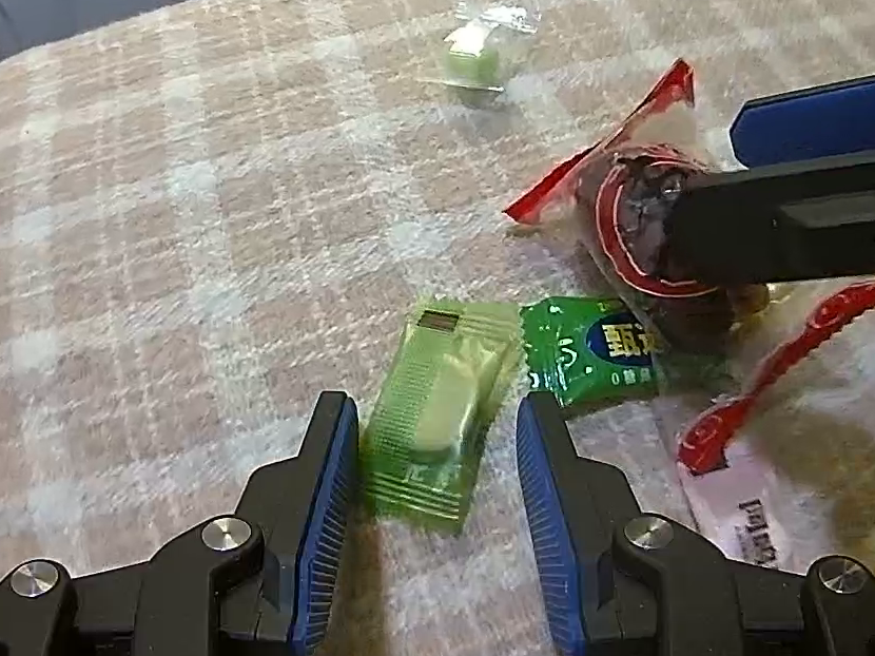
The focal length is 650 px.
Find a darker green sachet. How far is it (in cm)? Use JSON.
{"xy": [594, 357], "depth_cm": 13.1}
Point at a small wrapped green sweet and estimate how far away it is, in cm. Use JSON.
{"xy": [478, 51], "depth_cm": 17.7}
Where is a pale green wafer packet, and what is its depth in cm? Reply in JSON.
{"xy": [441, 409], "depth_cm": 12.8}
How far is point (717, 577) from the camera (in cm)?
6.4
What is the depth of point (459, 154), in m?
0.17
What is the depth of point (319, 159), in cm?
16.7
